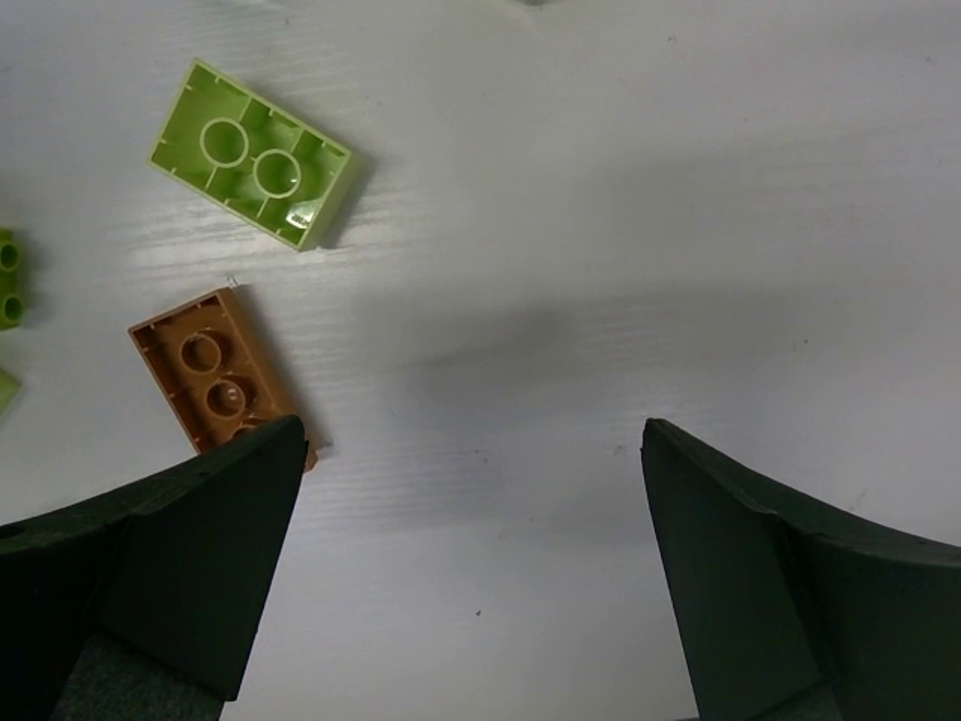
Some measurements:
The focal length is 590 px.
If the light green brick at (228, 143) were slid sideways to the farther side edge of the photo, which edge would it reach, left or right?

right

Seen from the camera, to align the gripper with the orange-brown oblong plastic brick at (201, 349), should I move the orange-brown oblong plastic brick at (201, 349) left or right?

right

For a grab at the centre of this view, which way would the grab be too far relative to the orange-brown oblong plastic brick at (201, 349), right or left?

right

